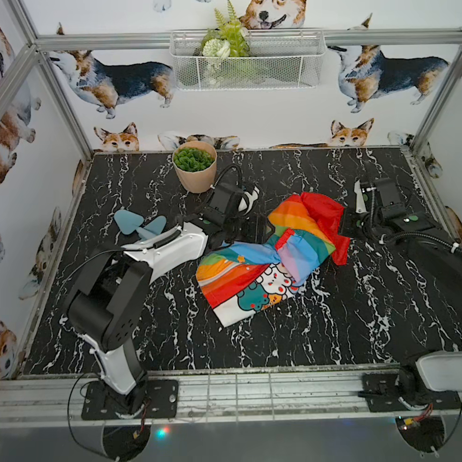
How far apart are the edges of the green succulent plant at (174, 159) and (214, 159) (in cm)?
12.3
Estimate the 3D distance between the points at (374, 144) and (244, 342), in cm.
85.0
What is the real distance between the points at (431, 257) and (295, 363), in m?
0.424
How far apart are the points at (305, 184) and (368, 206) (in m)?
0.452
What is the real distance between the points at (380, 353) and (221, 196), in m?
0.530
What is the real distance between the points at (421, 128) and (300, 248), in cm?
65.1
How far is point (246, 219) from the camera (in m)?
0.801
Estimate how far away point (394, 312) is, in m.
0.876
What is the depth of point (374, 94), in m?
1.124
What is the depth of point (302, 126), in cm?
122.7
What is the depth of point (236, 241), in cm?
81.0
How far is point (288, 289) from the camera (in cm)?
87.8
